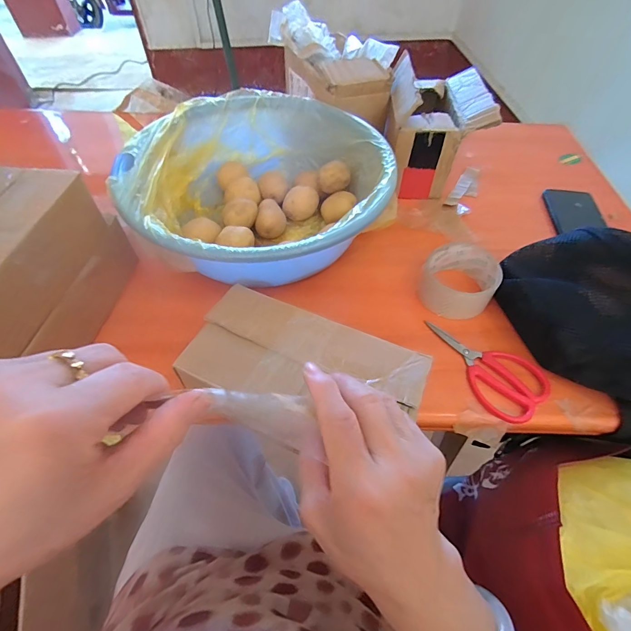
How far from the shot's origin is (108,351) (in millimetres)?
165

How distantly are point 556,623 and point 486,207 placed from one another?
0.501 m

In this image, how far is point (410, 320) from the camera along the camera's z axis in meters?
0.443

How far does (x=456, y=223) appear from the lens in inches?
21.31

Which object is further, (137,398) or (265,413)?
(265,413)

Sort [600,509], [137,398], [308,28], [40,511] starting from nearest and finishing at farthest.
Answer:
[40,511]
[137,398]
[600,509]
[308,28]

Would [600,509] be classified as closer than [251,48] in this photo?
Yes

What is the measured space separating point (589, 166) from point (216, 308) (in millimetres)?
689

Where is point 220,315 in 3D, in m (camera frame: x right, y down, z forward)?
(-0.090, 0.000, 0.344)

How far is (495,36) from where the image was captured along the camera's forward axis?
1662mm

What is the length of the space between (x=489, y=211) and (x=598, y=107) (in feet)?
3.879

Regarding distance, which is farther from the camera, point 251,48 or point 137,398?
point 251,48

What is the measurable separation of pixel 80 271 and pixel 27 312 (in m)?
0.072

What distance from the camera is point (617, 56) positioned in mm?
1207

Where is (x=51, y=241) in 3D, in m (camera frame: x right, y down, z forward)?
(-0.247, -0.069, 0.339)

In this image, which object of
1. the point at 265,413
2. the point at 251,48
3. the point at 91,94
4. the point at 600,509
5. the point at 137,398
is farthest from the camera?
the point at 91,94

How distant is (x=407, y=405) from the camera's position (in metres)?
0.295

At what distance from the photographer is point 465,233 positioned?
525 mm

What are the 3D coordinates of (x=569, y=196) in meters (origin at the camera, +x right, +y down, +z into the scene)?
(0.397, -0.186, 0.566)

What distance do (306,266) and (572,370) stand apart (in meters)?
0.310

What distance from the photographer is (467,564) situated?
16.90 inches

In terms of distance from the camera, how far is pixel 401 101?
51.6cm

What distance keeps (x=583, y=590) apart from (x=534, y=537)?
0.153 ft
